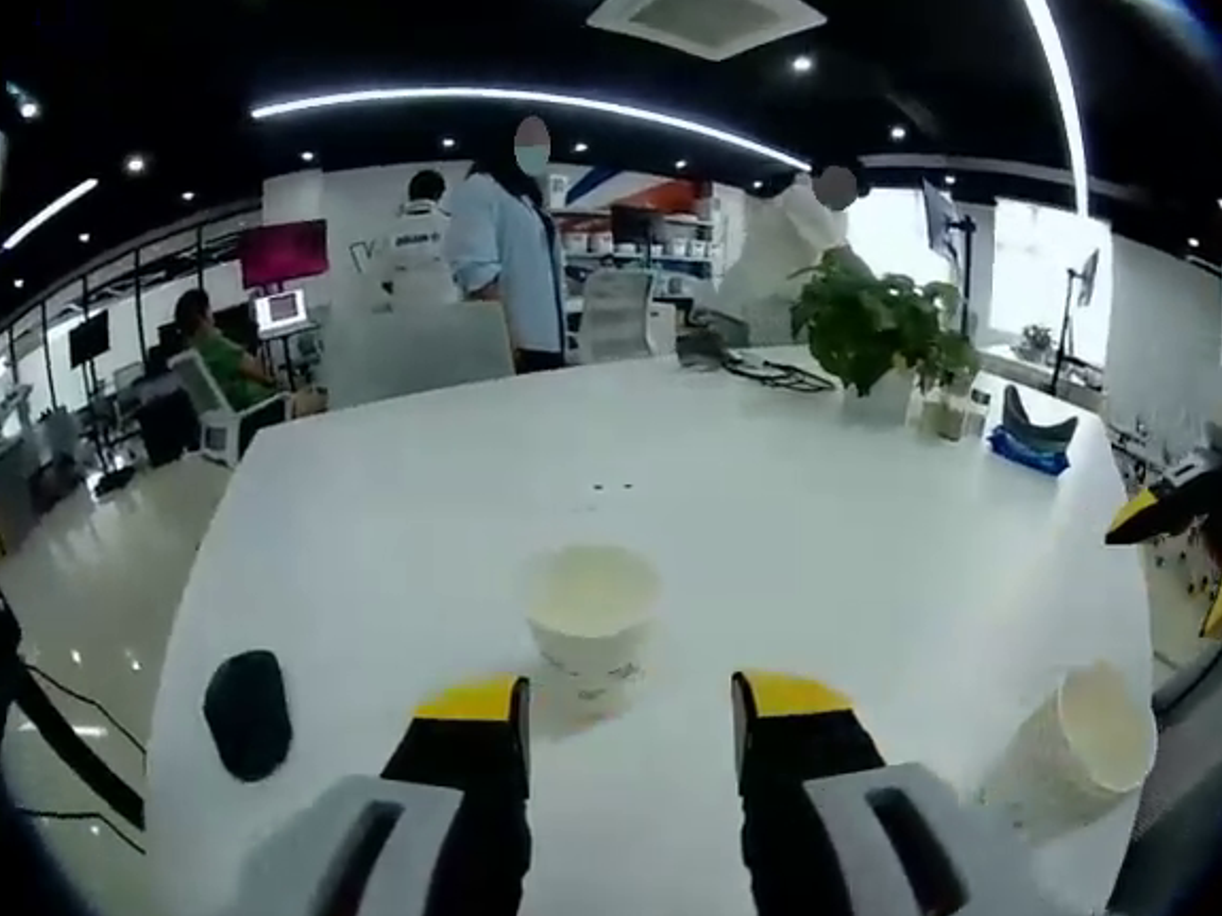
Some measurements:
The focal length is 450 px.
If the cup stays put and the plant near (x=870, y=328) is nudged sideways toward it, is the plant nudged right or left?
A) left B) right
A) left
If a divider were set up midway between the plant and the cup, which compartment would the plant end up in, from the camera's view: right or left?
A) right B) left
A) right
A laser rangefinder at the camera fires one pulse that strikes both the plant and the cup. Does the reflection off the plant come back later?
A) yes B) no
A) yes
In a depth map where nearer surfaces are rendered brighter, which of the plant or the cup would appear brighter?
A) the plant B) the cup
B) the cup
